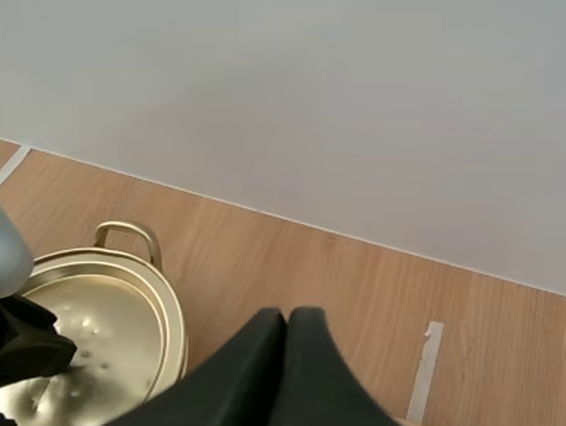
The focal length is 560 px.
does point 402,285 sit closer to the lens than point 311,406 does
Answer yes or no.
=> no
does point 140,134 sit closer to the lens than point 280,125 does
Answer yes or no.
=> no
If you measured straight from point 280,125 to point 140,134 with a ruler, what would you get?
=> About 6.0 inches apart.
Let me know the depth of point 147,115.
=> About 19.6 inches from the camera.
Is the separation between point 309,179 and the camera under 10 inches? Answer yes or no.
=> no
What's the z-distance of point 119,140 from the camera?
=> Somewhere near 21.5 inches.
